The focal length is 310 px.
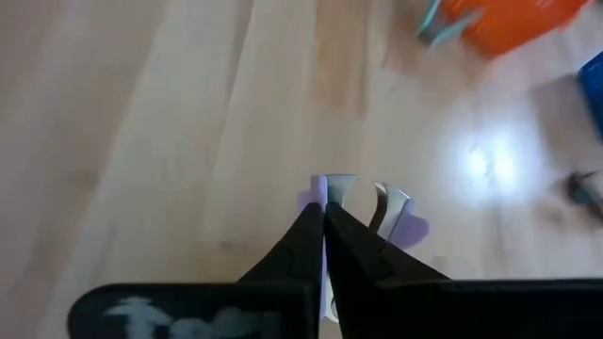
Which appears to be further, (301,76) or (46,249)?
(301,76)

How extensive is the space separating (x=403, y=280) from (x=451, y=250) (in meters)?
0.146

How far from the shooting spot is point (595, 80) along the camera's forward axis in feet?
1.012

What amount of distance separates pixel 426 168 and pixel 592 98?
0.253 meters

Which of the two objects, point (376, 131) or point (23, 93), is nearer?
point (23, 93)

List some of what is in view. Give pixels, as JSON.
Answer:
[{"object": "purple staple remover", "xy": [413, 226]}]

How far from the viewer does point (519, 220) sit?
8.45 inches

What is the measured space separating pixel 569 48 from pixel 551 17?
0.500 ft

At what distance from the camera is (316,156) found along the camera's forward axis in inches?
6.77

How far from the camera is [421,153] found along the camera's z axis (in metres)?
0.202

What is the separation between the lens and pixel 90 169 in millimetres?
129

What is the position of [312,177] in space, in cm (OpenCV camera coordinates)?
(0.7, 0.5, 16.6)

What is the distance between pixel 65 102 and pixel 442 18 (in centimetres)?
26.8

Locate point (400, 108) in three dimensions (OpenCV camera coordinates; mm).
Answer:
(69, -40, 210)

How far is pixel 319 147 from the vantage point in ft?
0.573

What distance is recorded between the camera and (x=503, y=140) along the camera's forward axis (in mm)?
239

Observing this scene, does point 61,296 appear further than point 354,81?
No

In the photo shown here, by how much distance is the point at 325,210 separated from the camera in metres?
0.104
